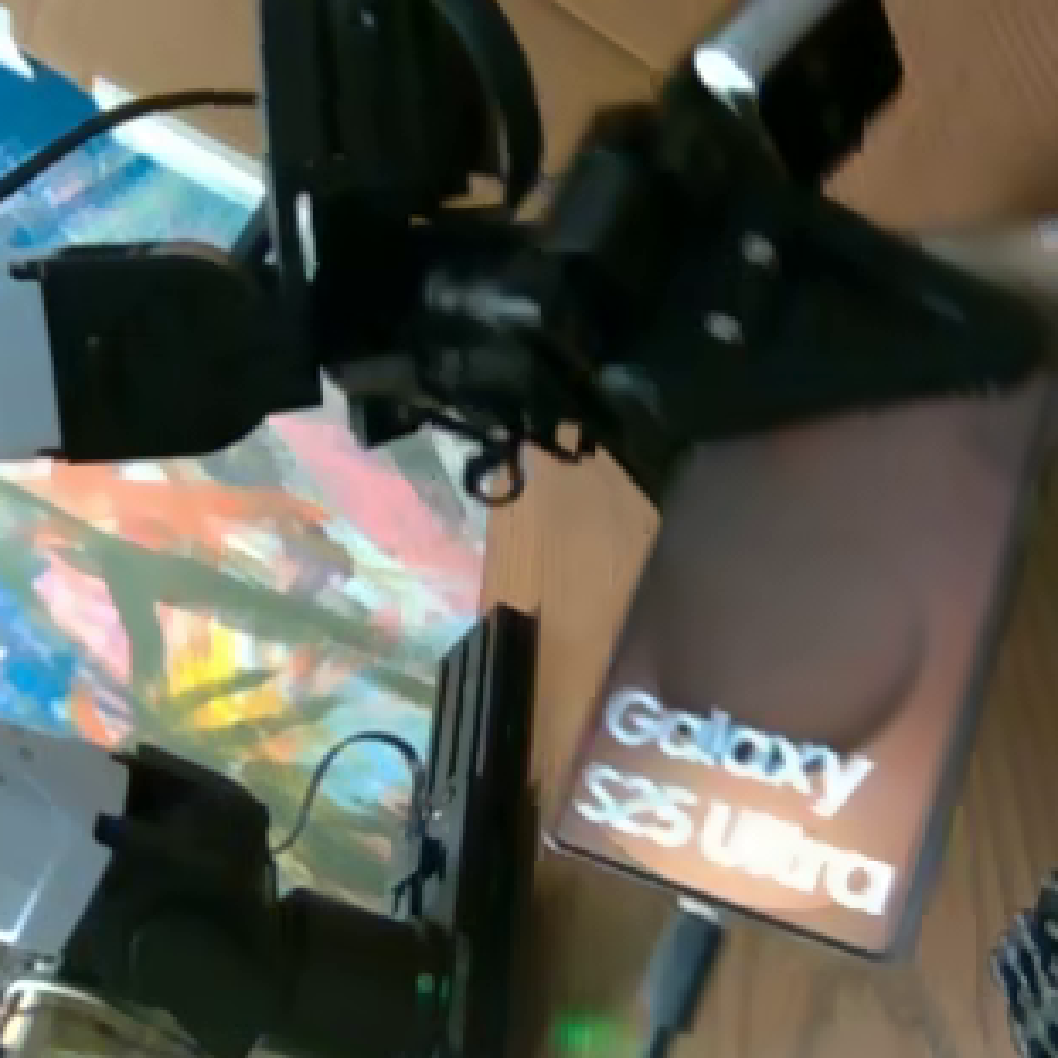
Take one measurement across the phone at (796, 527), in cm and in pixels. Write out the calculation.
Actual size ~ 7.7 cm
Edges: (669, 485), (1008, 598)
Size in the image = sqrt((1008 - 669)**2 + (598 - 485)**2) = 357 px
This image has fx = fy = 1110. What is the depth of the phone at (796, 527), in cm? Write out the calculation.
Depth = focal length * actual size / size in the image = 1110 * 7.7 / 357 = 23.9 cm
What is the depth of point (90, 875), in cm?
36.7
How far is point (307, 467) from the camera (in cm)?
102.3
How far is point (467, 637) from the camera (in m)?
0.576
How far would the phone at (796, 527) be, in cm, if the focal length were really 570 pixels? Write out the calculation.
Depth = focal length * actual size / size in the image = 570 * 7.7 / 357 = 12.3 cm
